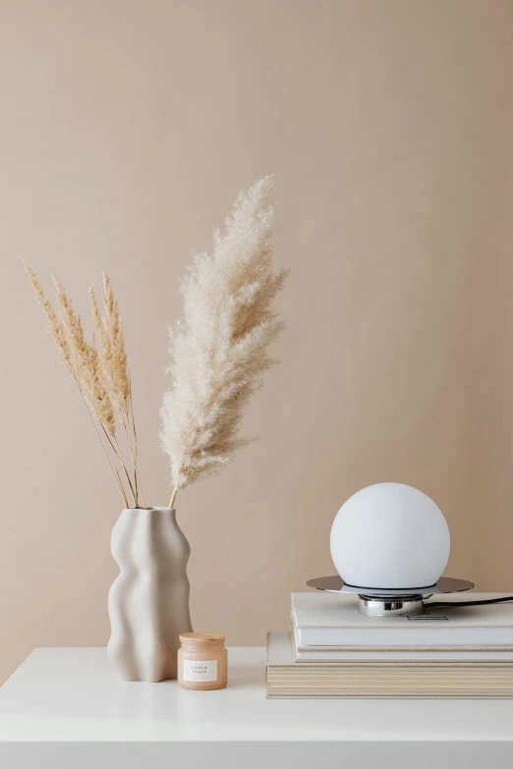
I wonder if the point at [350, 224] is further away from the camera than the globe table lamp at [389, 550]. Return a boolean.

True

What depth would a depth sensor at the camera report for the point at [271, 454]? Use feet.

5.9 ft.

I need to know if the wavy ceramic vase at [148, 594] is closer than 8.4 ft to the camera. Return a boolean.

True

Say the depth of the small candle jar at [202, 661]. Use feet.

4.7 ft.

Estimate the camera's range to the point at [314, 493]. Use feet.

5.9 ft.

